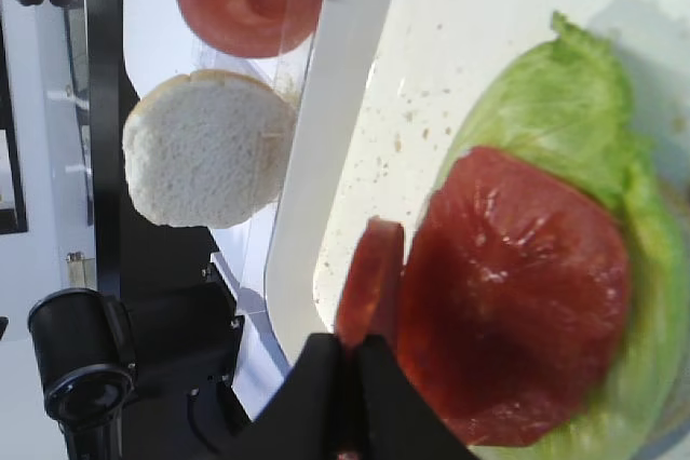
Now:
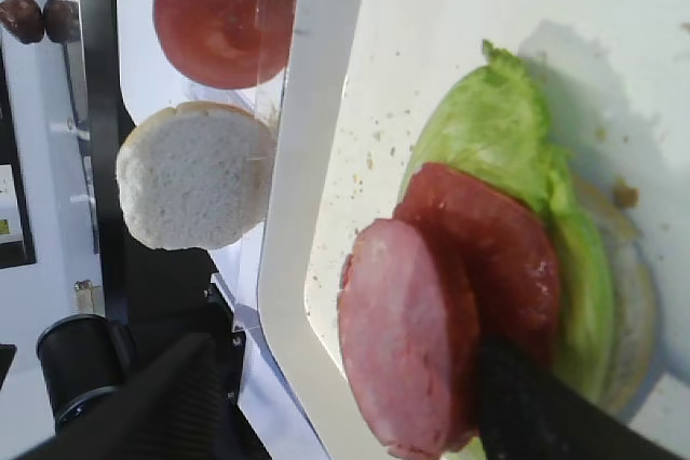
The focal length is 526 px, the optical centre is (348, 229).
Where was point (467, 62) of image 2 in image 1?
[523, 37]
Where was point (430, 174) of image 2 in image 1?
[479, 159]
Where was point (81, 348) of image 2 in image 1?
[74, 322]
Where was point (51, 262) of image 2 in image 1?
[42, 232]
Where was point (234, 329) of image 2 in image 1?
[236, 313]
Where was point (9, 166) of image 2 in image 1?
[3, 132]
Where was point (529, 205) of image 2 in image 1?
[600, 200]
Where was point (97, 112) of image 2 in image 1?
[98, 80]
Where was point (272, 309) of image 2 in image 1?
[279, 293]
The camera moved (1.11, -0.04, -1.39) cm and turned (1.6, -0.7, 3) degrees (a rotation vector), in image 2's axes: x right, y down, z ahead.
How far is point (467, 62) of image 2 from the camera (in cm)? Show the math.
Same point in image 1: (523, 37)
Lens distortion: small
With the camera's turn undone = (523, 37) rotated by (-1.6, 0.7, -3) degrees = (519, 44)
Disparity in x = 519 - 467 = 52 px
Pixels from centre = 519 - 348 = 171 px
Depth = (focal length · move right - pixels from centre · move ahead) / disparity = (526 · 1.11 - 171 · (-1.39)) / 52 = (583.86 - (-237.69)) / 52 = 821.55 / 52 = 15.8 cm
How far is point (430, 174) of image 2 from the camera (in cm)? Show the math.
Same point in image 1: (479, 159)
Lens distortion: small
With the camera's turn undone = (479, 159) rotated by (-1.6, 0.7, -3) degrees = (482, 167)
Disparity in x = 482 - 430 = 52 px
Pixels from centre = 482 - 348 = 134 px
Depth = (focal length · move right - pixels from centre · move ahead) / disparity = (526 · 1.11 - 134 · (-1.39)) / 52 = (583.86 - (-186.26)) / 52 = 770.12 / 52 = 14.8 cm
